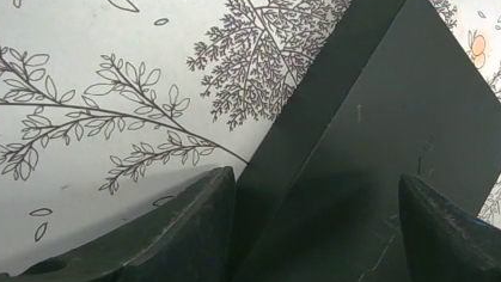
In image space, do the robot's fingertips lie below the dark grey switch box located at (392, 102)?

yes

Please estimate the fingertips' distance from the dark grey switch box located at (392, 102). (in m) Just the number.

0.037

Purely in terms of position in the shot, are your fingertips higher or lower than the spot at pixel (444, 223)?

higher

